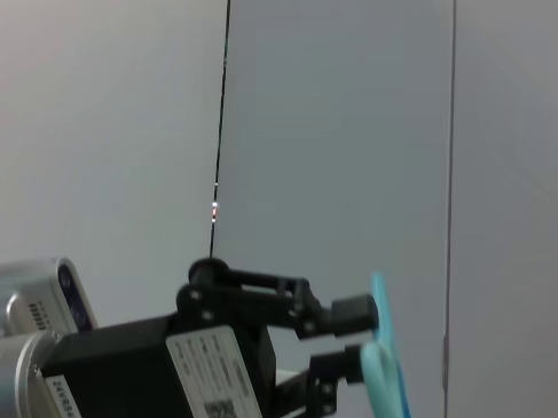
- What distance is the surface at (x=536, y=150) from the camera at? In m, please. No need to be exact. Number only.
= 0.61
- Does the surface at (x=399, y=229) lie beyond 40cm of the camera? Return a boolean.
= True
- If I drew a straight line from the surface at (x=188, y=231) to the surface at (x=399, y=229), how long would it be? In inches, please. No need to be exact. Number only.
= 13
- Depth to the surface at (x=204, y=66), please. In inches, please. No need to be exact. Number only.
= 39
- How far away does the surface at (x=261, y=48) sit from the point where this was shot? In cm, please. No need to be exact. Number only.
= 95
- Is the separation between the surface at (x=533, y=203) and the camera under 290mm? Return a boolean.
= False
